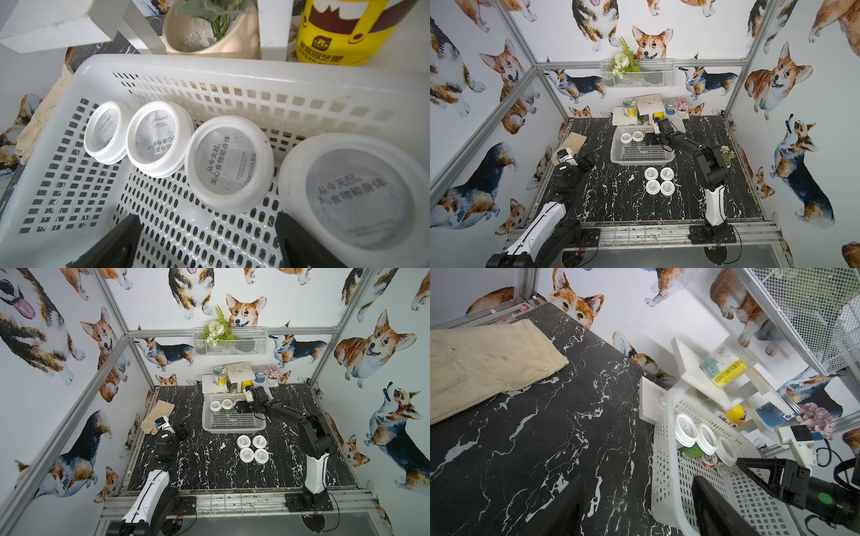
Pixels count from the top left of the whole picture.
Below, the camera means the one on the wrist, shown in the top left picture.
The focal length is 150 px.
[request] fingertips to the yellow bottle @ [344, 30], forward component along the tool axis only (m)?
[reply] Estimated 0.073 metres.
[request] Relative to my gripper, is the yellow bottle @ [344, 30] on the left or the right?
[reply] Looks like right.
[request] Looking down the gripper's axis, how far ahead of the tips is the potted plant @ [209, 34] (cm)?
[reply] 14.6 centimetres from the fingertips.
